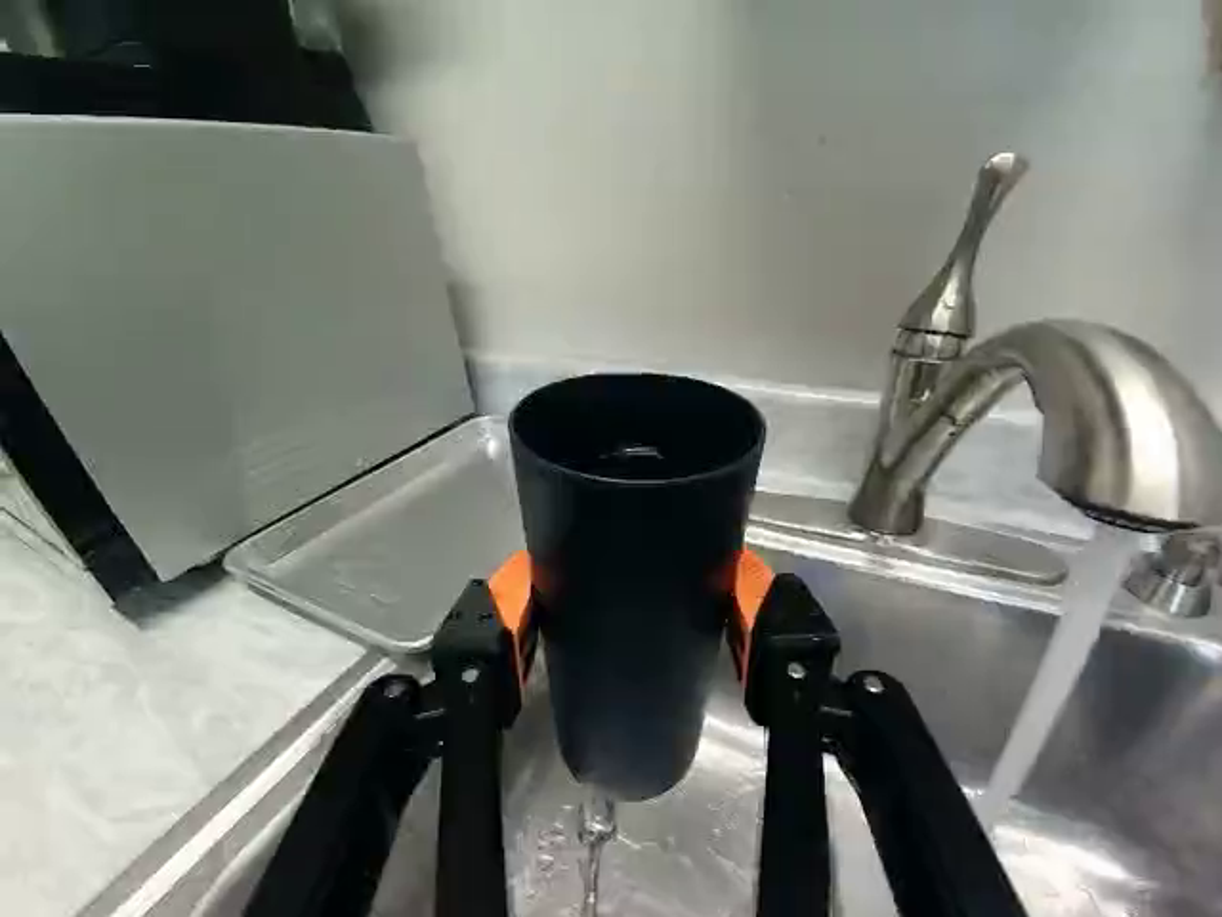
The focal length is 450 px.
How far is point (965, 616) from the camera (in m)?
0.338
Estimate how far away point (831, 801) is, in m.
0.392
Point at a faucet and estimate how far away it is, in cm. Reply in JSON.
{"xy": [1131, 449], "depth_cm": 13.8}
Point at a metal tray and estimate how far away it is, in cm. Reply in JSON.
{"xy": [375, 558], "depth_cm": 38.7}
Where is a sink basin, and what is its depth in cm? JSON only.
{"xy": [1114, 830], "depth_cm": 32.8}
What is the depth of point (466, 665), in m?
0.120
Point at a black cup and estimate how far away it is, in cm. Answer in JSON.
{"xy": [613, 619], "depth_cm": 11.7}
